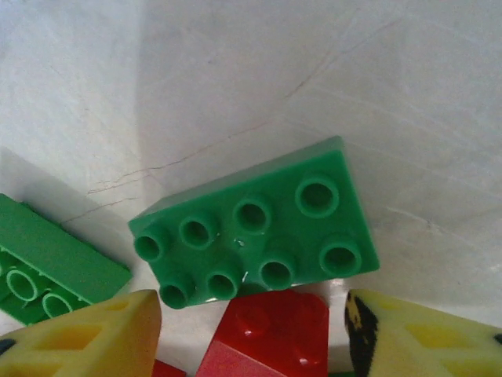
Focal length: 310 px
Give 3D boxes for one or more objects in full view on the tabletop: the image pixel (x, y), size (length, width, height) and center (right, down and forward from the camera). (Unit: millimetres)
green toy brick: [296, 217]; [63, 31, 23]; [-1, 11, 88] mm

